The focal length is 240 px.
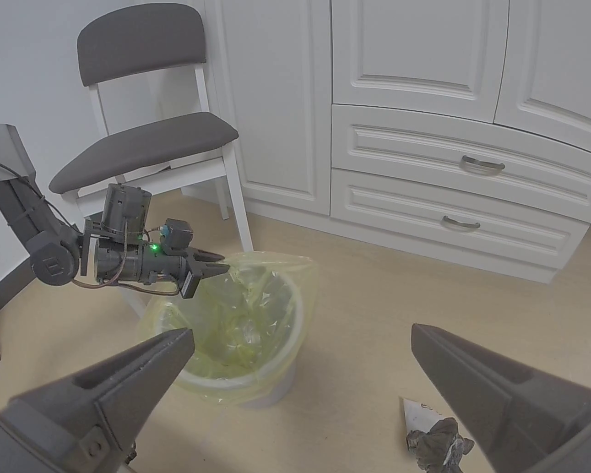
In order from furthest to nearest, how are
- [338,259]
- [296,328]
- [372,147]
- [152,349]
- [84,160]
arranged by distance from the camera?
1. [338,259]
2. [372,147]
3. [84,160]
4. [296,328]
5. [152,349]

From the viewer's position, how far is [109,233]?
0.251m

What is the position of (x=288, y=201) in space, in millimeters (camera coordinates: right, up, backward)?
(-26, 125, -837)

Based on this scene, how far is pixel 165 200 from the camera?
1116mm

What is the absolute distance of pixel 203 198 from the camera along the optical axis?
1.074m

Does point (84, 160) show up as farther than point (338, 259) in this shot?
No

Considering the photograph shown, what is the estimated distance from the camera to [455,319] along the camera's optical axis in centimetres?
54.3

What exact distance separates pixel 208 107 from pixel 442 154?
70.3 cm

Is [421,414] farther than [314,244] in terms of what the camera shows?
No

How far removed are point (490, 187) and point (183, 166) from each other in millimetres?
719

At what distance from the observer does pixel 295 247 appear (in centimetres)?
80.8

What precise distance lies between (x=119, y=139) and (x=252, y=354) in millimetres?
592

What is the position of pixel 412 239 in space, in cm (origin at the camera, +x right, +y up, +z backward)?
(36.8, -1.5, -70.7)

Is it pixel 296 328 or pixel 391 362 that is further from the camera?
pixel 391 362

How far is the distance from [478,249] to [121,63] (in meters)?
1.187

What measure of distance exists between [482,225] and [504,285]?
22.9cm

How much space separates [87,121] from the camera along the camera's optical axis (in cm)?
75.7

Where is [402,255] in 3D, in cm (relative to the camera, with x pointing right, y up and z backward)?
(35.1, -6.6, -74.5)

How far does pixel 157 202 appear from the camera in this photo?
1.119m

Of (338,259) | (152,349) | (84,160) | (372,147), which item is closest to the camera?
(152,349)

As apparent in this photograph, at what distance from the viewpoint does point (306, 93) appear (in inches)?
22.35

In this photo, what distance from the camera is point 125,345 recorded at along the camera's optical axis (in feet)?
1.738

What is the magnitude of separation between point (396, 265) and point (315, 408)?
0.472m
